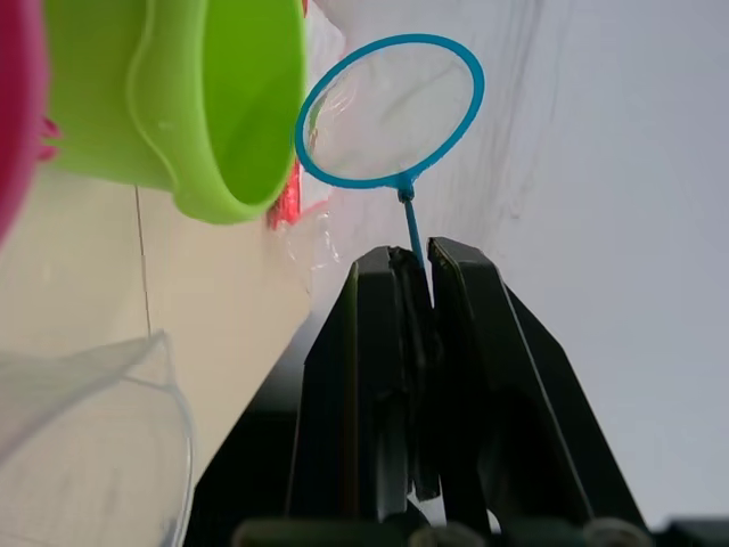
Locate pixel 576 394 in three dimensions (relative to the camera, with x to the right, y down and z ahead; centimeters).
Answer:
(2.9, 1.7, 6.1)

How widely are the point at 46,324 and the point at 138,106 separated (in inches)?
5.77

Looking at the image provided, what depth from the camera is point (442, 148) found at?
16.6cm

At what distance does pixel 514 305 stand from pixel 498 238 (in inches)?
23.67

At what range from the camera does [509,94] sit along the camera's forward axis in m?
0.592

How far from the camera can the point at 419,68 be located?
0.180 metres

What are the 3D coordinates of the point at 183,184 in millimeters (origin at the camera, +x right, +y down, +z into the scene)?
(-71, -34, 175)

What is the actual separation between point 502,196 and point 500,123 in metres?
0.099

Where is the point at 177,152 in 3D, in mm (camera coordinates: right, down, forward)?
(-70, -44, 164)

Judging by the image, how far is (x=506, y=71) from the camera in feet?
1.919

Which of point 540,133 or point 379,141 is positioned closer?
point 379,141

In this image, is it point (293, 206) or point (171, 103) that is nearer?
point (171, 103)

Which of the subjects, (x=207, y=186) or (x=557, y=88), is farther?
(x=557, y=88)

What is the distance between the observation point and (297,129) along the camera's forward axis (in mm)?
181

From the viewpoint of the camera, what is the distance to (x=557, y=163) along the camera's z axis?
597 mm

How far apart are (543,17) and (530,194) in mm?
223

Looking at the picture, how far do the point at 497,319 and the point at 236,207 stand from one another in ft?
0.504

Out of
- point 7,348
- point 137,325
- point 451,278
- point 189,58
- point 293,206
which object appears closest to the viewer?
point 451,278

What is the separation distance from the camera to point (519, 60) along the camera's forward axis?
0.578 meters

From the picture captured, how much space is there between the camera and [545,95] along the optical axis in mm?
579

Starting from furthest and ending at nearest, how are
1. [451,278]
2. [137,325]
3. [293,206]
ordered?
[293,206] > [137,325] > [451,278]

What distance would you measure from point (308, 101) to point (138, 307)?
20.1cm

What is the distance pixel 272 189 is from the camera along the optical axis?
8.86 inches
